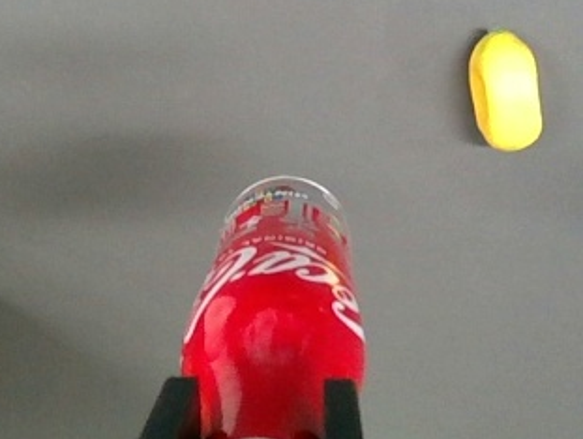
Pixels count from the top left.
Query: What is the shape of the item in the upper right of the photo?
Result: It is an elongated, rounded shape with a slight curve.
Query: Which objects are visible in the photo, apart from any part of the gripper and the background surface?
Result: A red Coca-Cola container and a small yellow object are visible.
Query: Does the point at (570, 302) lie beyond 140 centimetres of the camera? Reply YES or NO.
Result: NO
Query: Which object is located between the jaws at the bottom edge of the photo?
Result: The red Coca-Cola container is located between the jaws.
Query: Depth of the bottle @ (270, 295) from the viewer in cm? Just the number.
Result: 19.6
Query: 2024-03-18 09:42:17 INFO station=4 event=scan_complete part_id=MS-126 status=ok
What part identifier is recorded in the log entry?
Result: MS-126
